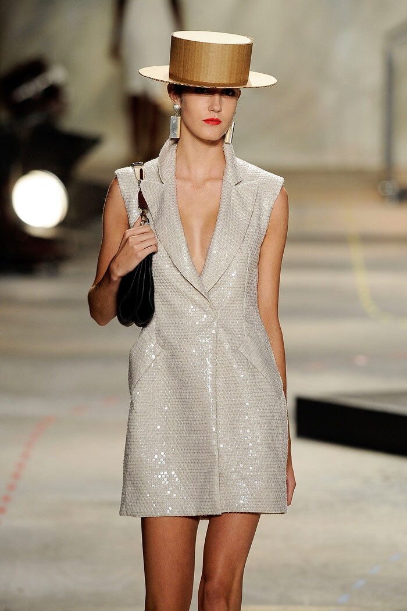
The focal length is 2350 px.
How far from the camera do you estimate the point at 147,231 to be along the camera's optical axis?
5555 millimetres

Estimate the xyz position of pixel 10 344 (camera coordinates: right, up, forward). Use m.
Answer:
(-1.68, -0.34, 20.42)

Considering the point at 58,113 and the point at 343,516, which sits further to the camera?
the point at 58,113

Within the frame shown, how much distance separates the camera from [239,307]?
18.5 feet

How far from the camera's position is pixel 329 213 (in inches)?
1716

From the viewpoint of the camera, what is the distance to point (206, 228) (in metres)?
5.76

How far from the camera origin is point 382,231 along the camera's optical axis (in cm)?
3962

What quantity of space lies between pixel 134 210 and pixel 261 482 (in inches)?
29.7

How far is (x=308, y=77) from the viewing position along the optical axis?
2003 inches

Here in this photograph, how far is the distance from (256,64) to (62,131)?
661 inches

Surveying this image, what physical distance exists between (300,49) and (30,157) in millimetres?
20866

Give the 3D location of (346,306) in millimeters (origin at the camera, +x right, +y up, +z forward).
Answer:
(1522, -12, 25000)

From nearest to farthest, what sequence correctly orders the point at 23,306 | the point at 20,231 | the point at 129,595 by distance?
1. the point at 129,595
2. the point at 23,306
3. the point at 20,231

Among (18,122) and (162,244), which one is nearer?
(162,244)

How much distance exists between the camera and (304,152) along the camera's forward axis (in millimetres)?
51062

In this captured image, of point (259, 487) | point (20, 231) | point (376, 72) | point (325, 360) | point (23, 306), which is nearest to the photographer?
point (259, 487)

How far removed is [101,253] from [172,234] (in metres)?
0.30

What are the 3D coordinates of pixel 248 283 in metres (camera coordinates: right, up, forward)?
(0.11, 0.05, 5.70)

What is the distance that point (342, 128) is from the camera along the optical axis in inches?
1998

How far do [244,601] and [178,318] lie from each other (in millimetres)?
2810

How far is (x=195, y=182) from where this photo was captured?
5.85 meters

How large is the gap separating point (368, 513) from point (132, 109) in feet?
127

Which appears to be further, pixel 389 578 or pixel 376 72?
pixel 376 72
